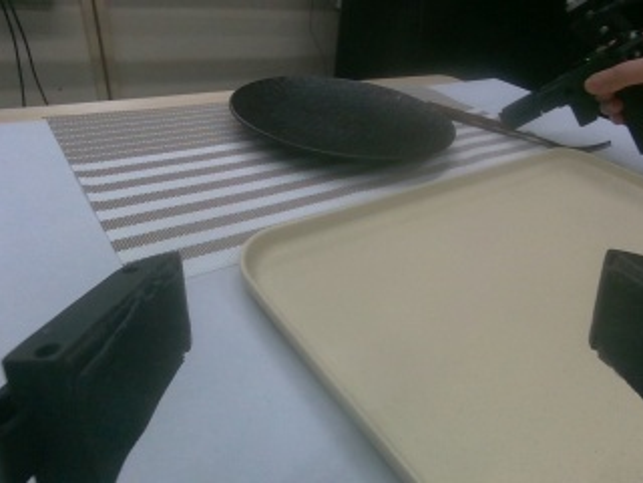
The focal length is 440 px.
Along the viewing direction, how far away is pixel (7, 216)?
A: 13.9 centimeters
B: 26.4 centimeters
B
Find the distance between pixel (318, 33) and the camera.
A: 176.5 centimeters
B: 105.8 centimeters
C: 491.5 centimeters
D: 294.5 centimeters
A
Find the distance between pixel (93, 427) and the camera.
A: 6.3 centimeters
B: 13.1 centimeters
A
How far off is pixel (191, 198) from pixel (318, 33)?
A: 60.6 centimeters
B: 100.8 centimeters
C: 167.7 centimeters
C
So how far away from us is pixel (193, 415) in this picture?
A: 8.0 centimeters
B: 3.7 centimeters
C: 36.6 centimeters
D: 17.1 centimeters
D
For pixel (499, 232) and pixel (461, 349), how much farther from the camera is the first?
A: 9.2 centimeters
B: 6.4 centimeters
A
